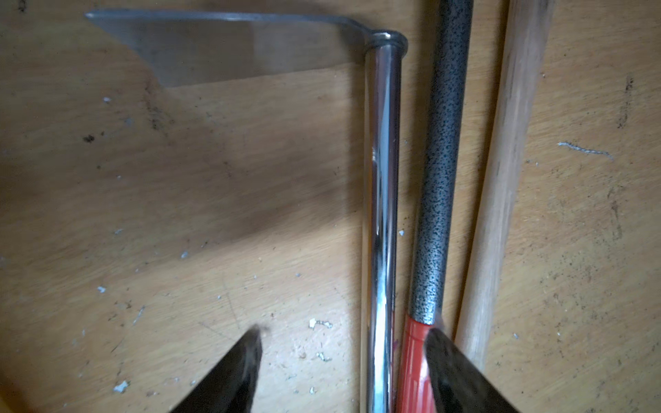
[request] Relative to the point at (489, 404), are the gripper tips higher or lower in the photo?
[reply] Higher
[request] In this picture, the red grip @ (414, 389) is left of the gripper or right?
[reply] Right
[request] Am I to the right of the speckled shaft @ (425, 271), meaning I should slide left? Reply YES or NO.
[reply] NO
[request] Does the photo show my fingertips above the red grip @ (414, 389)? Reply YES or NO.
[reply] YES
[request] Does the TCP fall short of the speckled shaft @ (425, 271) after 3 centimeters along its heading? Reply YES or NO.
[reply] YES
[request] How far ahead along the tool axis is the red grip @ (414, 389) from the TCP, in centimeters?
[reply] 2.6 centimeters
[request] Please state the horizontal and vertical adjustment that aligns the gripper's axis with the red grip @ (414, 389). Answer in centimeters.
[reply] 5.1 centimeters to the right, 8.5 centimeters down
